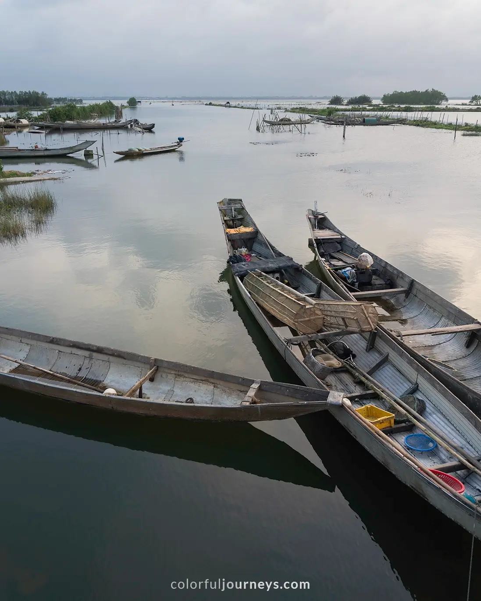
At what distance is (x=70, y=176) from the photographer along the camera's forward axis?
34219 mm

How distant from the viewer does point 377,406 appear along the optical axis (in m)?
8.01

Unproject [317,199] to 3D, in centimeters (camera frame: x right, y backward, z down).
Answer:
(479, -2598, -633)

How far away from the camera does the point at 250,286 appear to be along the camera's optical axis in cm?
1242

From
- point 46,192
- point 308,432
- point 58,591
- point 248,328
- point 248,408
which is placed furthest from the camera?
point 46,192

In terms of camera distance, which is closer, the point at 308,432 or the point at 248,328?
the point at 308,432

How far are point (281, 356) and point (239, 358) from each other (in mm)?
1107

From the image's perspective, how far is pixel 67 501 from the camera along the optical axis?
7.00 metres

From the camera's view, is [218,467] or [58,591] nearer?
[58,591]

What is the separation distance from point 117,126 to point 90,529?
236 ft

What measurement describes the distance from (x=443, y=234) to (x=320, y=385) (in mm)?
14510

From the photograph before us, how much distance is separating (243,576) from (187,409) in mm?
2708

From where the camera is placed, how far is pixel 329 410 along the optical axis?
25.1 feet

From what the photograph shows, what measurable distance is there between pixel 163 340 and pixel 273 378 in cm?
341

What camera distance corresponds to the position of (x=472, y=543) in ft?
19.4

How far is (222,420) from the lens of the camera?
750cm

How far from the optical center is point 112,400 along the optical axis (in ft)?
25.6

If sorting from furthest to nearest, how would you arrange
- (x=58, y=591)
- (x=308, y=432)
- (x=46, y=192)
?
(x=46, y=192)
(x=308, y=432)
(x=58, y=591)

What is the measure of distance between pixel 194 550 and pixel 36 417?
4.79m

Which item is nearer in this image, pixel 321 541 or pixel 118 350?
pixel 321 541

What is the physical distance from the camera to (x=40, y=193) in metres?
24.4

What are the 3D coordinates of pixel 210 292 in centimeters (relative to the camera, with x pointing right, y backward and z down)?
(-107, -1471, -29)

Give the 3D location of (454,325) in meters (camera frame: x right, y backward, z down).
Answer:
(5.08, -9.86, 0.60)
